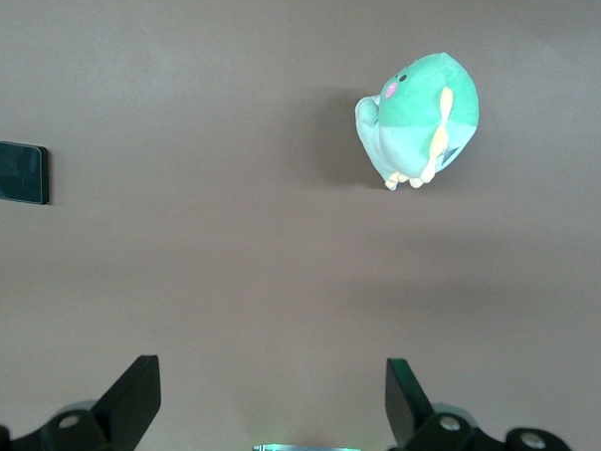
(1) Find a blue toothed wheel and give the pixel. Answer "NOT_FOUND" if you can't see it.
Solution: NOT_FOUND
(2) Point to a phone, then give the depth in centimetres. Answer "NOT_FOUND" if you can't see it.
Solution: 20,172, 55.9 centimeters
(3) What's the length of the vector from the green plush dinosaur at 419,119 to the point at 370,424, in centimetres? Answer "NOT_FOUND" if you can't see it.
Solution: About 53.0 centimeters
